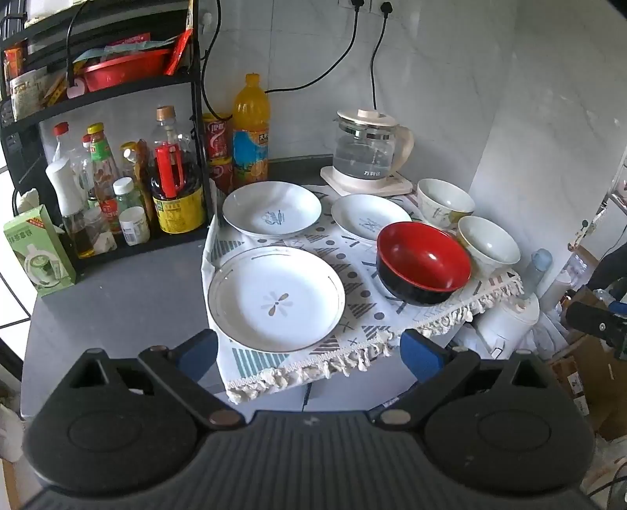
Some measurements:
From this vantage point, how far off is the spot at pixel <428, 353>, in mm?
107 mm, roughly.
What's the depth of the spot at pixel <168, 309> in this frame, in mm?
I'd estimate 416 mm.
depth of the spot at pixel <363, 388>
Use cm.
The spot at pixel <363, 388> sits about 64.3 cm away.
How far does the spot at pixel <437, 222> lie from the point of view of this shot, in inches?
Somewhere near 24.1 in.
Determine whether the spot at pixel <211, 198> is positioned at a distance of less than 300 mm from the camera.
no
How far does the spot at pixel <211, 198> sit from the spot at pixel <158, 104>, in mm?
261 mm
